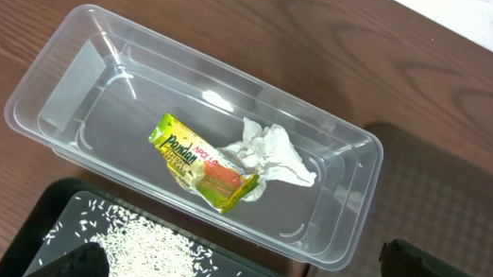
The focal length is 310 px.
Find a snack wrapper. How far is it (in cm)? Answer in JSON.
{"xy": [207, 175], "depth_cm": 33.6}
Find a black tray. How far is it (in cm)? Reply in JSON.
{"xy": [28, 249], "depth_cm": 30.8}
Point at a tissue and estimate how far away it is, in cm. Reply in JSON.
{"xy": [263, 152], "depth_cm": 33.9}
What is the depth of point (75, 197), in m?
0.337
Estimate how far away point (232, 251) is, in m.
0.350
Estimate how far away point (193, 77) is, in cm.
34.4
